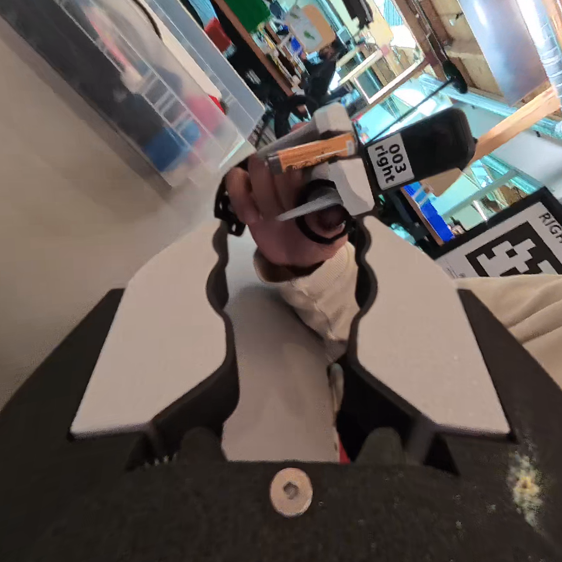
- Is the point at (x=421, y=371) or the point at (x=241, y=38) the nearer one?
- the point at (x=421, y=371)
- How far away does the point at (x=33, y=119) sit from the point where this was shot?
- around 27.5 centimeters
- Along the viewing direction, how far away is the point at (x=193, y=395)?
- around 6.9 centimeters
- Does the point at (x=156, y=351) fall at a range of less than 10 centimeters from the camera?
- yes
